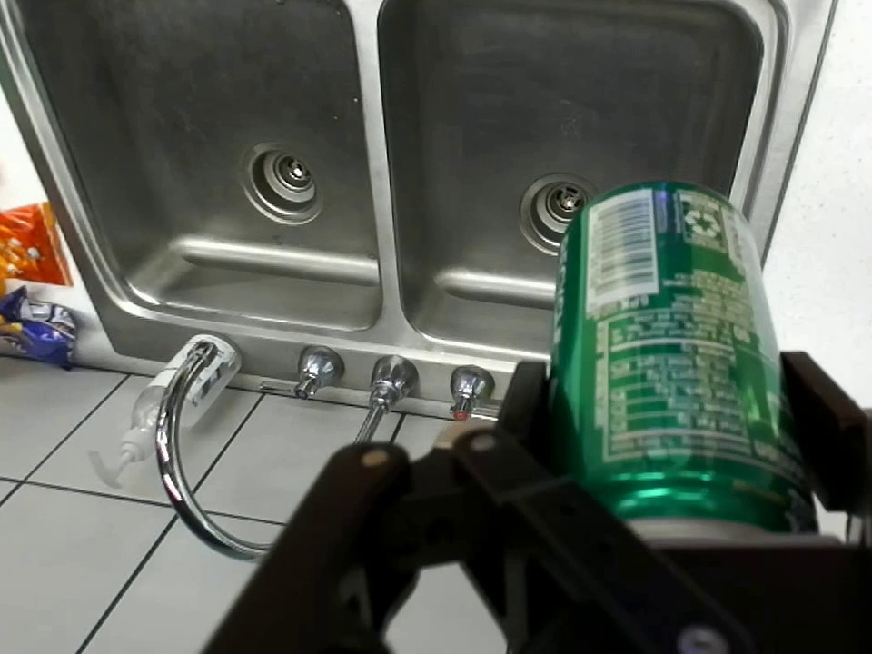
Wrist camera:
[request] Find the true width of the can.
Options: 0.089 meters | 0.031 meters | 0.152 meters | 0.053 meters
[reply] 0.053 meters
